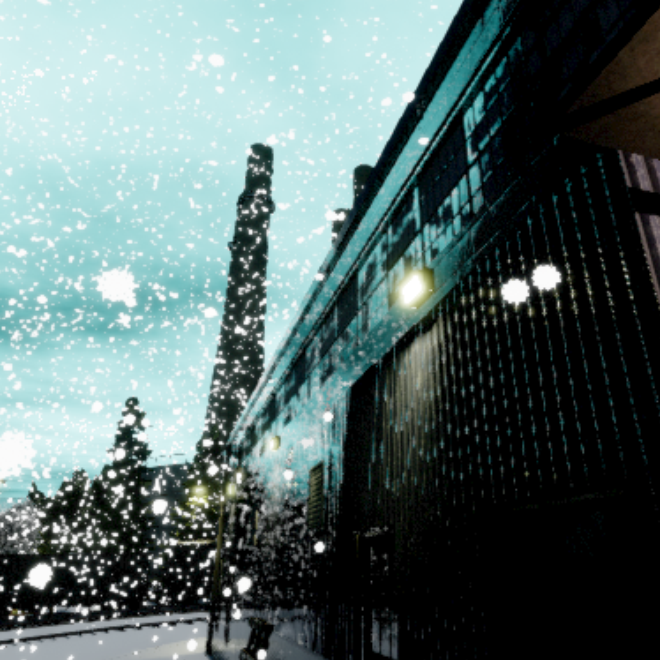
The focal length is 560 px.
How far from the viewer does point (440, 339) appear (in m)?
5.49

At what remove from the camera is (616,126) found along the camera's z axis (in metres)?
2.97

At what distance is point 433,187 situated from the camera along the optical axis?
6.41 m

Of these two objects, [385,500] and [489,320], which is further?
[385,500]

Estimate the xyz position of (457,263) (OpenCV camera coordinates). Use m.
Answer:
(1.25, -0.65, 5.24)

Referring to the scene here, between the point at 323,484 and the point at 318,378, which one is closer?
the point at 323,484

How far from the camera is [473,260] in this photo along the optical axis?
4.93m

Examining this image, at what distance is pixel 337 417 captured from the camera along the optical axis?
354 inches

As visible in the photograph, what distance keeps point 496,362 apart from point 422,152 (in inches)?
124

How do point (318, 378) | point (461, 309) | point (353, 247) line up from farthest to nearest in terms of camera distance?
point (318, 378)
point (353, 247)
point (461, 309)

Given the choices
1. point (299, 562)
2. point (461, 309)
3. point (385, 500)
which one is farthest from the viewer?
point (299, 562)

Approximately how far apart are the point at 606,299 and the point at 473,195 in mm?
2466

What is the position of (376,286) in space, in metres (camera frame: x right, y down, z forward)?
(0.74, -0.67, 8.20)

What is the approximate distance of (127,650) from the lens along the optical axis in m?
28.7

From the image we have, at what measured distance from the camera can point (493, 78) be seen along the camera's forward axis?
5.14 meters

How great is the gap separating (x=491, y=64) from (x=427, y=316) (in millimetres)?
2599

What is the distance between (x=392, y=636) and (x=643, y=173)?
5448mm

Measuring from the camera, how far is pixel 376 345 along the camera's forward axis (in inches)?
294

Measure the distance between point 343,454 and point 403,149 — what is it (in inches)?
174

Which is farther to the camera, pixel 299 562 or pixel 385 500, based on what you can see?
pixel 299 562

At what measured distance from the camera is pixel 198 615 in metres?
44.0

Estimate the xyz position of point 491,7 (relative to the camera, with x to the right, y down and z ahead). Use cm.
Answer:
(157, -311, 498)

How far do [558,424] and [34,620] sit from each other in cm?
4778
